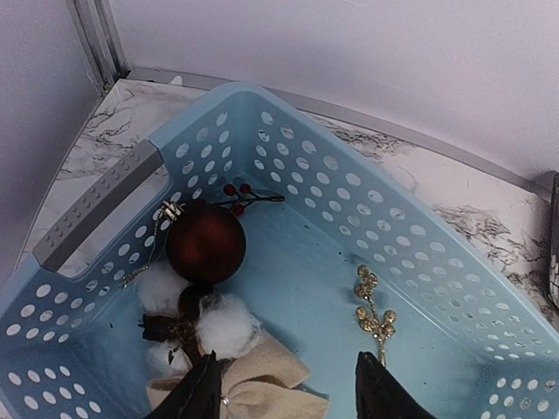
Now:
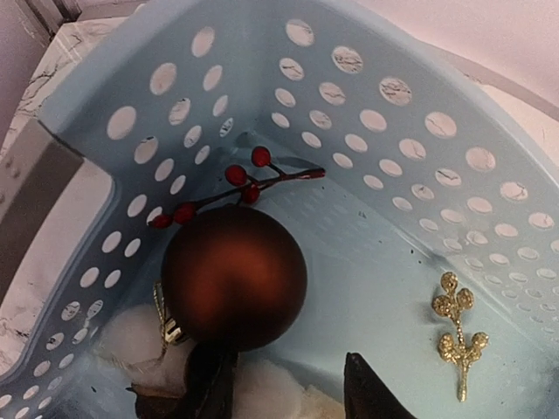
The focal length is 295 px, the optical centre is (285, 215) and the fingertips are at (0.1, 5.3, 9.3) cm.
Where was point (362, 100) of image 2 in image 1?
[296, 152]
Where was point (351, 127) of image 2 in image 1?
[293, 167]
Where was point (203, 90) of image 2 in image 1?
[219, 142]
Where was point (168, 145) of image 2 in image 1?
[197, 168]
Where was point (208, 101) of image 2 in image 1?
[220, 148]
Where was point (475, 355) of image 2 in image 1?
[390, 331]
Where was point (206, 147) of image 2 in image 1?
[215, 175]
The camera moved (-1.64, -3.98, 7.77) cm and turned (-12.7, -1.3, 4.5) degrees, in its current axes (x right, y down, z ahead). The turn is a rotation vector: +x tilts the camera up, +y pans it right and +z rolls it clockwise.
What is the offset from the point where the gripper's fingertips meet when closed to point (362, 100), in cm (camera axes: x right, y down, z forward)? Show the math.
In image 1: (296, 152)
Lens distortion: too large to triangulate
Depth by eye ≈ 7.9 cm
Right of the camera ≈ 2.2 cm
Down from the camera ≈ -3.3 cm
From the fingertips = (right, down, depth) − fingertips = (2.2, -3.3, 7.9) − (0.1, 5.3, 9.3) = (2.1, -8.6, -1.4) cm
If I closed now, would that point be between the fingertips? no
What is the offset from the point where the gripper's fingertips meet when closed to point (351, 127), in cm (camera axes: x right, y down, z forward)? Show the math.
In image 1: (293, 167)
Lens distortion: small
Without the rotation = (293, 167) rotated by (12.7, 1.3, -4.5) degrees = (294, 95)
Shift in x = 294 − 351 = -57 px
Pixels from centre = 294 − 285 = 9 px
Depth = (focal length × move right − pixels from centre × move ahead) ÷ shift = (295 × (-1.64) − 9 × 7.77) ÷ (-57) = (-483.8 − 69.93) ÷ (-57) = -553.73 ÷ (-57) = 9.7 cm
Right of the camera ≈ 2.3 cm
Down from the camera ≈ -3.1 cm
From the fingertips = (right, down, depth) − fingertips = (2.3, -3.1, 9.7) − (0.1, 5.3, 9.3) = (2.2, -8.4, 0.4) cm
If I closed now, would that point be between the fingertips? no
